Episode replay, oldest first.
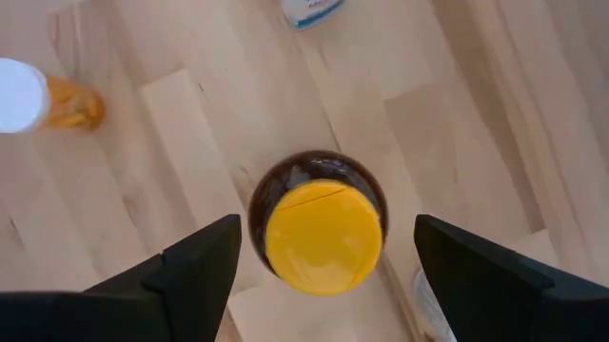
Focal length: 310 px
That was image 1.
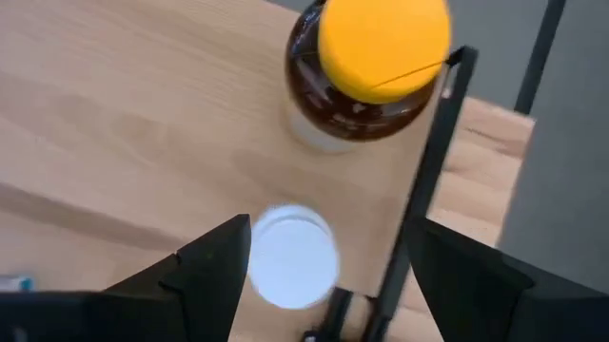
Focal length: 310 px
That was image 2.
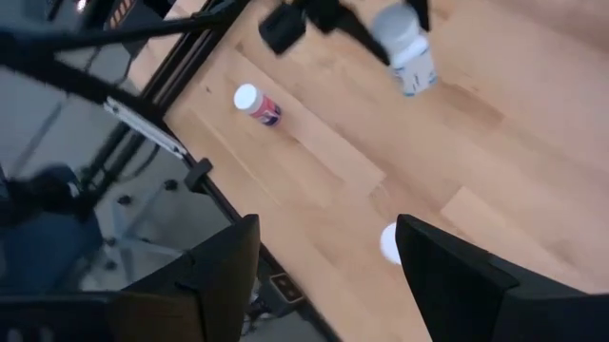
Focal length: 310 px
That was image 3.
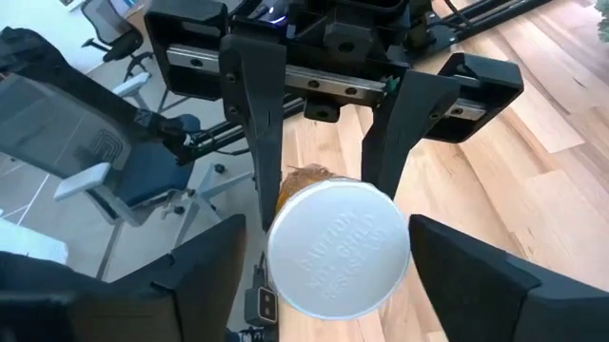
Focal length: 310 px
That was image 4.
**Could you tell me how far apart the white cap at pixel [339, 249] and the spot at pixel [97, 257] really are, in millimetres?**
roughly 2633 mm

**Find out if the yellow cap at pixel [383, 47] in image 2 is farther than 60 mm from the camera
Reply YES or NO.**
YES

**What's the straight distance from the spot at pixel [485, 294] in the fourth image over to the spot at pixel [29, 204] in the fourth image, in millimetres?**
roughly 4332 mm

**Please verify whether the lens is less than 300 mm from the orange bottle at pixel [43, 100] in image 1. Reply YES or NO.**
YES

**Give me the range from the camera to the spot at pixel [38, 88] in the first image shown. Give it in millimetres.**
roughly 185 mm

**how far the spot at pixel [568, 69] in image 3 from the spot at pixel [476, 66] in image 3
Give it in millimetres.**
roughly 93 mm

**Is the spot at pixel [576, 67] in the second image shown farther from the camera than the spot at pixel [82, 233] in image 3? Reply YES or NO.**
YES

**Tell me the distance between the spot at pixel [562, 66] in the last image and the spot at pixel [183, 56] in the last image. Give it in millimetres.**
roughly 584 mm

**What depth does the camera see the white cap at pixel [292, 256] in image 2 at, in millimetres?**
roughly 154 mm

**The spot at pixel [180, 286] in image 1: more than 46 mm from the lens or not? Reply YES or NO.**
YES

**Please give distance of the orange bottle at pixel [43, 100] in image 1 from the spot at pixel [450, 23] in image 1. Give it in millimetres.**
roughly 297 mm

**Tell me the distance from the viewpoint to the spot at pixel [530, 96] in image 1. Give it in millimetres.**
roughly 257 mm

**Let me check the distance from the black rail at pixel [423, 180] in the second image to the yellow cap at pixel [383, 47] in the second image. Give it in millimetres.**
roughly 136 mm

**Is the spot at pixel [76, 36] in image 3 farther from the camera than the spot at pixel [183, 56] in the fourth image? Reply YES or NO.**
YES

